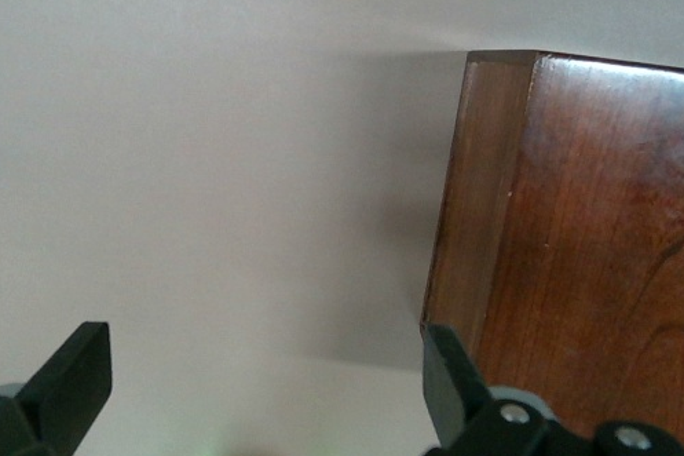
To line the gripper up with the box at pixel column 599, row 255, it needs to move 9.9 inches right.
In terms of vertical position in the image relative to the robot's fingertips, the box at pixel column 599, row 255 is further up.
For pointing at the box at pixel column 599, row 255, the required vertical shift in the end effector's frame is down.
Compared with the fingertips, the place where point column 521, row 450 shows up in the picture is lower.
